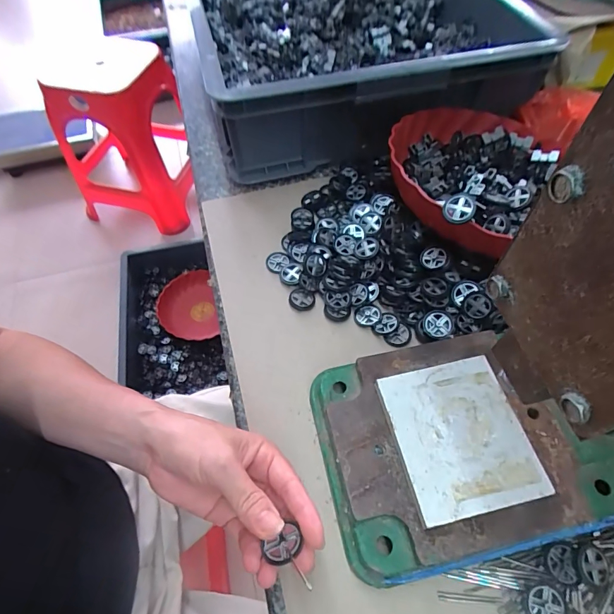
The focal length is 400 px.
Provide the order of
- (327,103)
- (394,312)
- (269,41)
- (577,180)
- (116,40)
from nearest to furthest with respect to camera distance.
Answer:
(577,180), (394,312), (327,103), (269,41), (116,40)

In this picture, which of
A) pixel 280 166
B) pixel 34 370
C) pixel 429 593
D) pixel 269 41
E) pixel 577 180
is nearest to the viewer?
pixel 577 180

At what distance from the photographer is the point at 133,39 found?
2093mm

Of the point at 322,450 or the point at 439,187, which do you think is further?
the point at 439,187

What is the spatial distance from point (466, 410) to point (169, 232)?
1.278 metres

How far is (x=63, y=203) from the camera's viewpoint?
58.33 inches

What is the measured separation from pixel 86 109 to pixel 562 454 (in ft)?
4.247

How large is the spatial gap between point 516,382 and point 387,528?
15.7 cm

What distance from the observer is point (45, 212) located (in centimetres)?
149.7

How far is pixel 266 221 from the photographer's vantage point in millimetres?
476

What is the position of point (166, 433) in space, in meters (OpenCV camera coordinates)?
(-0.097, 0.088, 0.275)

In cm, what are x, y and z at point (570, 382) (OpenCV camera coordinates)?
(9.8, 2.8, 14.7)

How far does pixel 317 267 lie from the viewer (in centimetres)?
41.9

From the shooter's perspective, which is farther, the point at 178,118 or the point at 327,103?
the point at 178,118

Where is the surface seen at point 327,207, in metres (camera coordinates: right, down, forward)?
(0.024, -0.121, 0.481)

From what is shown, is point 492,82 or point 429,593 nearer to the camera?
point 429,593

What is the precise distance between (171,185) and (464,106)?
1027 mm

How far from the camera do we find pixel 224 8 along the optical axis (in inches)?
27.80

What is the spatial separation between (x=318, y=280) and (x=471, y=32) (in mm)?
471

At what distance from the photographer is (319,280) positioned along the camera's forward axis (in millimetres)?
416

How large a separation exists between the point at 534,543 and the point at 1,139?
2016mm

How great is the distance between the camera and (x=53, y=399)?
1.039 feet

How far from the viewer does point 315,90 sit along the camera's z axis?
420mm
